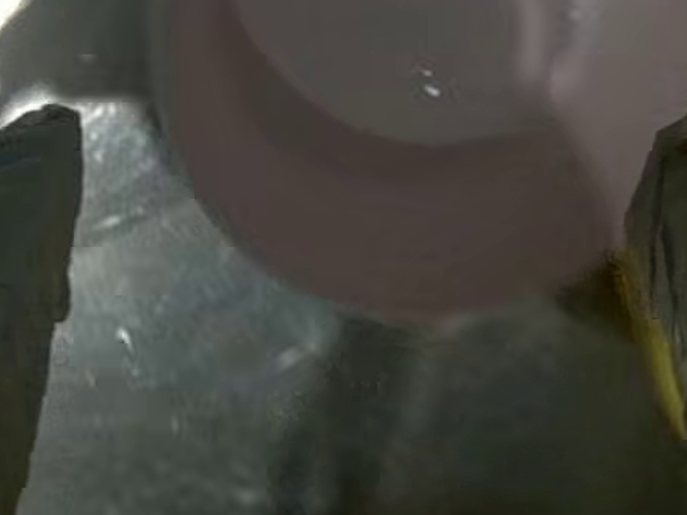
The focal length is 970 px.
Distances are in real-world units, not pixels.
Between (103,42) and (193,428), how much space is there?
110 mm

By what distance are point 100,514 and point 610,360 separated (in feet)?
0.511

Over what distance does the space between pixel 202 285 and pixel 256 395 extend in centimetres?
3.7

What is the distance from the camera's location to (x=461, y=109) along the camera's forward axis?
252 millimetres

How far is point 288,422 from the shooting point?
279 millimetres

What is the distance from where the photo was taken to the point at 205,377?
0.268 m

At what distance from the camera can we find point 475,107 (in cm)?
25.3

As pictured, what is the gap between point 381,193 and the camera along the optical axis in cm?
24.8

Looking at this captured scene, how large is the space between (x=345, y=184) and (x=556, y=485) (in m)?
0.125

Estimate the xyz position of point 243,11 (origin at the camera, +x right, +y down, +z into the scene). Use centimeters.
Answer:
(-2.5, -6.0, 23.2)

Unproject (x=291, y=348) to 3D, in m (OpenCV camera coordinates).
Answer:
(-0.015, 0.025, 0.272)

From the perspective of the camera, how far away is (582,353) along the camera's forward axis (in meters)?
0.294

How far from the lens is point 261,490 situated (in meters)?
0.284

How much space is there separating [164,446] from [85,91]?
0.103 m

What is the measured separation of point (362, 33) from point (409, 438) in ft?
0.396

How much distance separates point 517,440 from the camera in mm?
298

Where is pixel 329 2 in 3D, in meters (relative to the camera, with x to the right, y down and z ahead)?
(-0.004, -0.063, 0.235)

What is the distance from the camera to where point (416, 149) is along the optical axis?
25.2 centimetres
